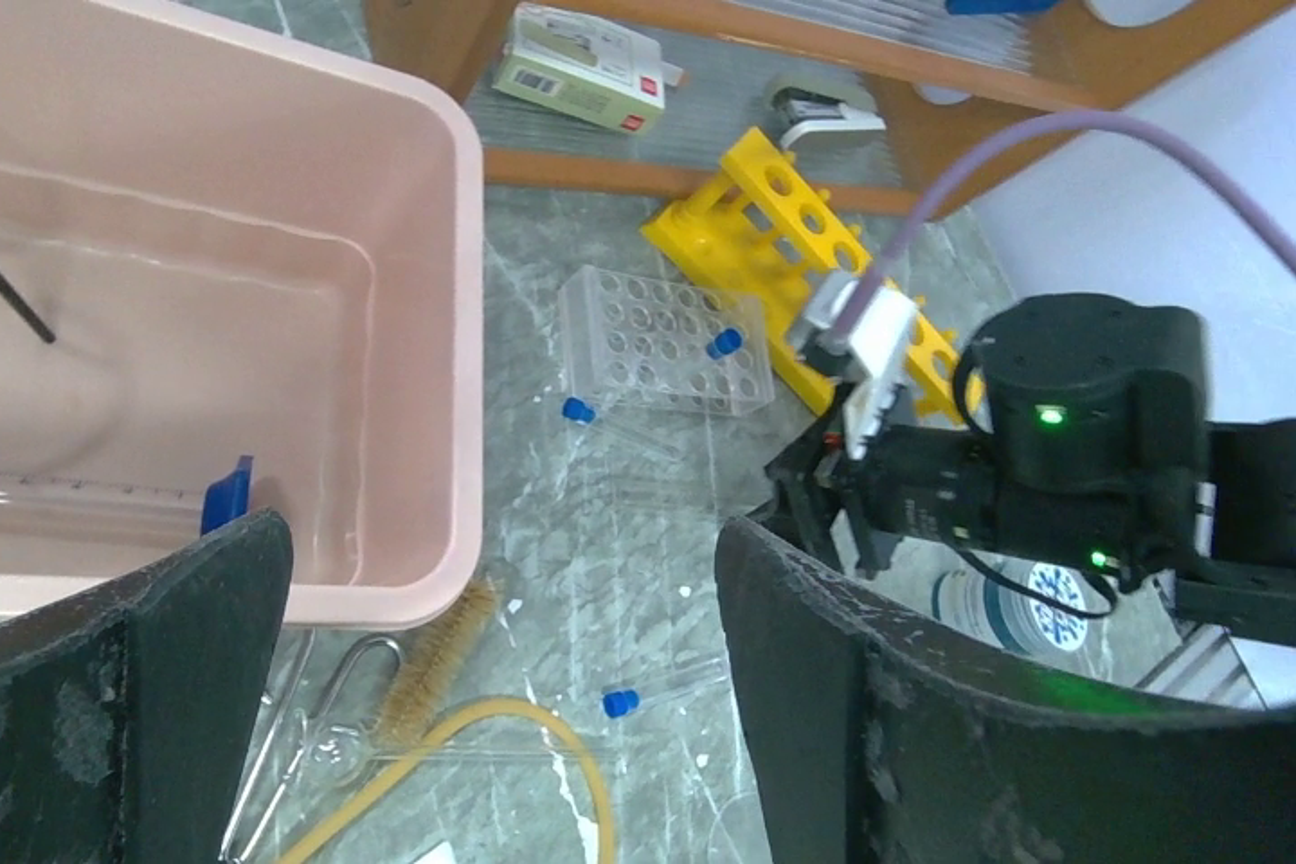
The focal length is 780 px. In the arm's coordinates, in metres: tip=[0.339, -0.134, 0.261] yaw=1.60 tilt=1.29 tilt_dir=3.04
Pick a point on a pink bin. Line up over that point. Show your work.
Pink bin: at (207, 180)
Going straight down, the gripper lands at: (367, 607)
Error right in the picture: about -0.073 m
Error up in the picture: about 0.193 m
Picture right, in the arm's axes = (cos(yaw), sin(yaw)) = (cos(1.60), sin(1.60)) = (-0.029, 1.000)
Picture up, in the arm's axes = (-sin(yaw), cos(yaw)) = (-1.000, -0.029)
Move = error right * picture right + error up * picture up = -0.073 * (-0.029, 1.000) + 0.193 * (-1.000, -0.029) = (-0.191, -0.079) m
Target = tip + move = (0.339, -0.134) + (-0.191, -0.079) = (0.148, -0.213) m
Distance to move = sqrt((-0.191)^2 + (-0.079)^2) = 0.207 m
Lined up to begin with (within 0.02 m)? 0.207 >= 0.02, so no
